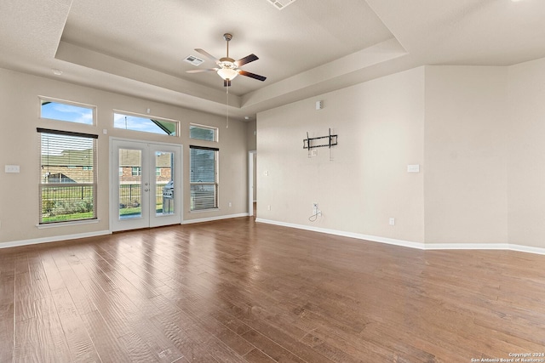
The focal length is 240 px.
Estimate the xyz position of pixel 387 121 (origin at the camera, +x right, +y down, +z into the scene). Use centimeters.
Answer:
(215, -113, 453)

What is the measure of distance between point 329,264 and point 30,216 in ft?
17.7

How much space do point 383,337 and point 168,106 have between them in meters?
6.44

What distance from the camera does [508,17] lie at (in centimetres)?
289

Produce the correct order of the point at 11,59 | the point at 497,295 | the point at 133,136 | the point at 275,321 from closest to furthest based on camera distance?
1. the point at 275,321
2. the point at 497,295
3. the point at 11,59
4. the point at 133,136

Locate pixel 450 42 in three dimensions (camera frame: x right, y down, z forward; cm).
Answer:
(250, -196, 340)

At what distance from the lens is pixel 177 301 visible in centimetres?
234

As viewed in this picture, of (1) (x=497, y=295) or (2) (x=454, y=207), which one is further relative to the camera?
(2) (x=454, y=207)

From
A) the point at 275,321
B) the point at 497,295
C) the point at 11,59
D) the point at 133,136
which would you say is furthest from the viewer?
the point at 133,136

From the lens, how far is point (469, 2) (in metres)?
2.65

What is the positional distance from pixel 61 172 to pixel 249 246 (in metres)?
4.02

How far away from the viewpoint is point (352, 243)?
177 inches

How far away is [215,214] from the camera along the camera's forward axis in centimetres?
733

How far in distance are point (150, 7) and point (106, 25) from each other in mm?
887

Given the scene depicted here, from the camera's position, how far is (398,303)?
2.28 metres

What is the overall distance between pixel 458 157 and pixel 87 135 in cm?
710

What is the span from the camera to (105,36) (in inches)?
149

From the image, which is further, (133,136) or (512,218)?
(133,136)

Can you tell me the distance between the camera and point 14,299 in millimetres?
2369

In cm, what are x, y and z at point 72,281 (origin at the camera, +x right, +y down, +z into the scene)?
(-231, 116, 280)

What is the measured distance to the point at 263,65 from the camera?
4812 millimetres

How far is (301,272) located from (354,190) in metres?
2.51

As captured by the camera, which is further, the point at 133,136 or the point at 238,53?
the point at 133,136
